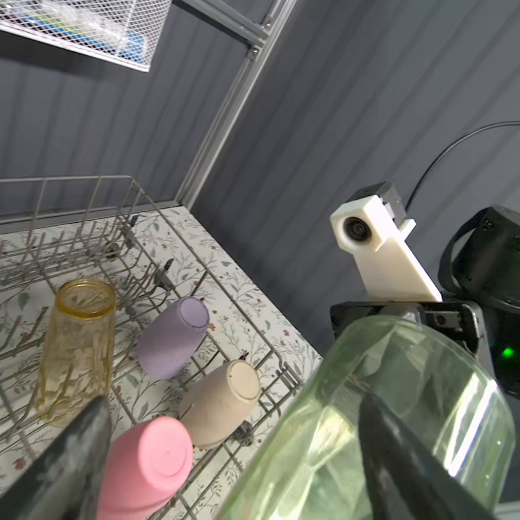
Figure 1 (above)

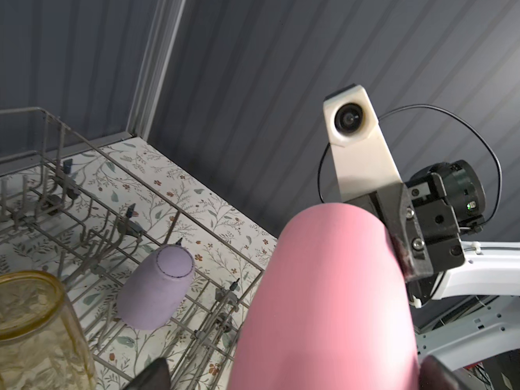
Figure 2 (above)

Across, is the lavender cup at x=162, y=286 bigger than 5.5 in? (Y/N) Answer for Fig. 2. N
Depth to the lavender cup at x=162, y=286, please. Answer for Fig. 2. I'd estimate 12.5 in.
